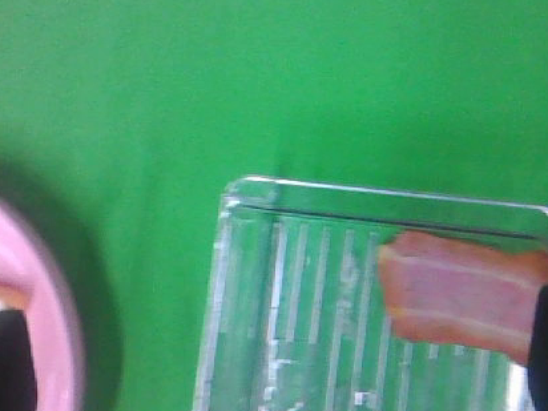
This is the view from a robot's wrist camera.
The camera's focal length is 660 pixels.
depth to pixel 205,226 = 32.5 cm
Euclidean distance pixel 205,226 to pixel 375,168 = 8.7 cm
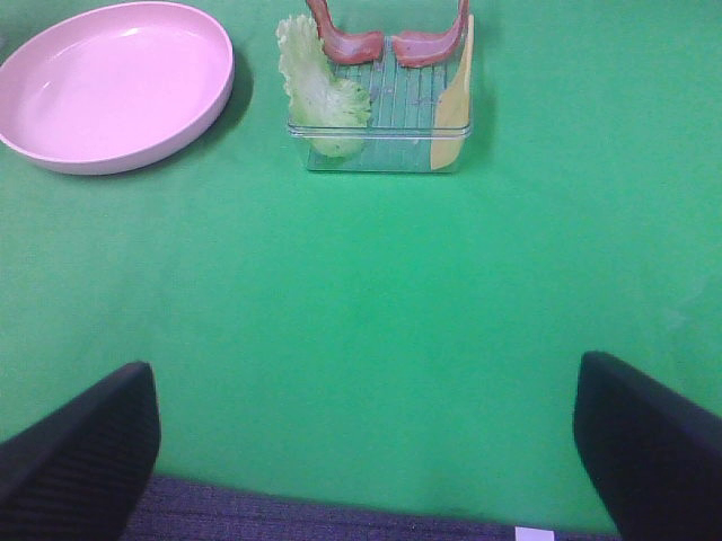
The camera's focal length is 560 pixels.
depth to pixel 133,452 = 10.7 cm
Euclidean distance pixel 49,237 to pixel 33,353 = 9.4 cm
